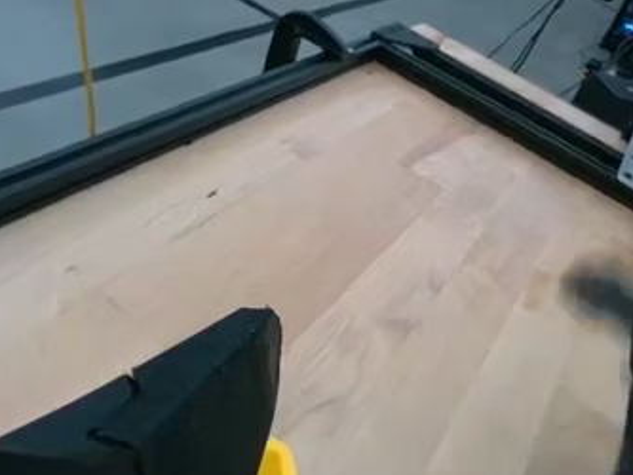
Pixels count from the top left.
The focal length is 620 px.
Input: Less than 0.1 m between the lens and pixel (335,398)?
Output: no
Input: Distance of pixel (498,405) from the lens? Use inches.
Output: roughly 14 in
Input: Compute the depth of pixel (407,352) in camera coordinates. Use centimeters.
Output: roughly 36 cm
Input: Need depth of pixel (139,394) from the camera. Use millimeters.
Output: roughly 73 mm
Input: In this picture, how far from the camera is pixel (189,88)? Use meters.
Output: roughly 2.11 m
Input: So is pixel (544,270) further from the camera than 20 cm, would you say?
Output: yes
